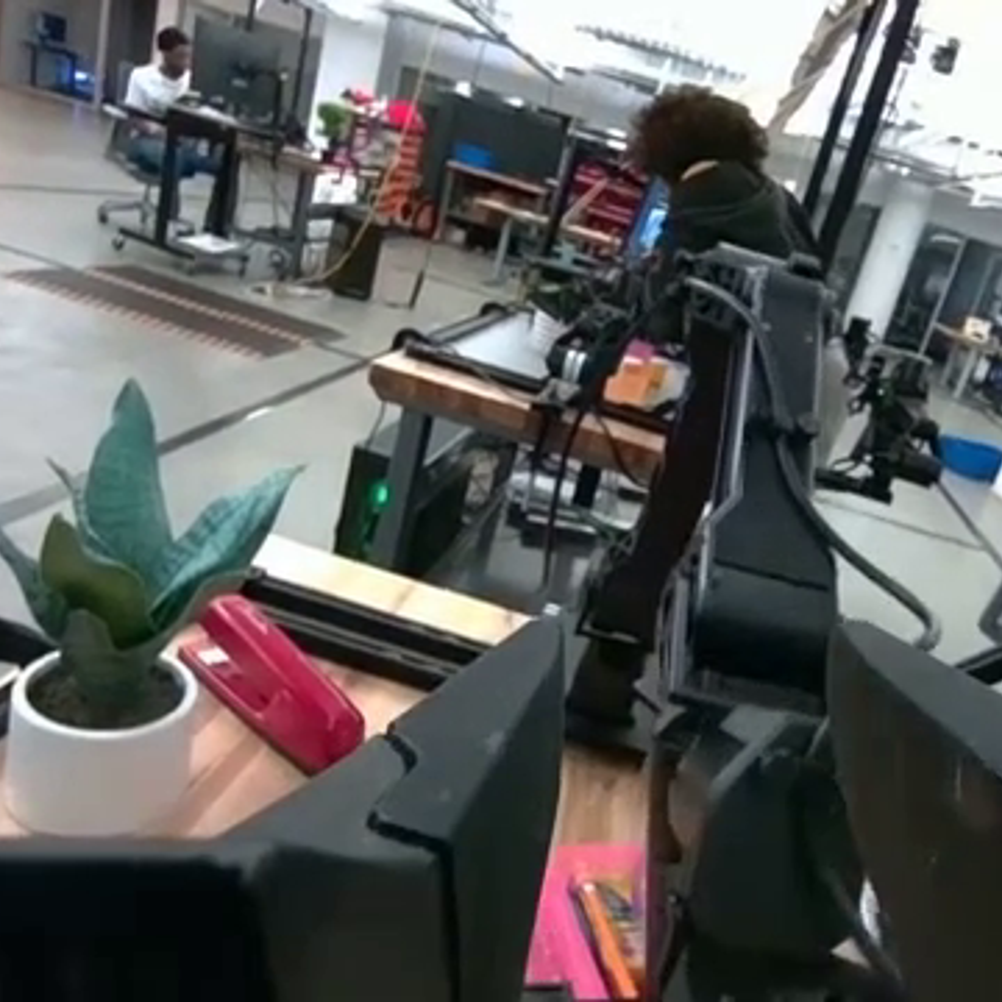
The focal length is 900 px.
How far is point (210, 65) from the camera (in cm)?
489.1
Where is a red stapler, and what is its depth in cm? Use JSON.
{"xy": [249, 663], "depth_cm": 65.9}
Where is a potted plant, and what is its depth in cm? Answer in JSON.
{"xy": [118, 583], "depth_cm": 47.4}
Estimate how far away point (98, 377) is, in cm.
357.8
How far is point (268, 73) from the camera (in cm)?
488.1
